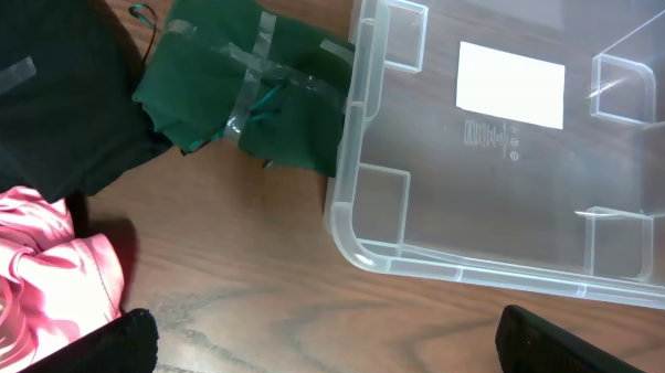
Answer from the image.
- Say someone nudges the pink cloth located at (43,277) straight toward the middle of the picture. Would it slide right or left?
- right
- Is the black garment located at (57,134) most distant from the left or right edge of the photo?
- right
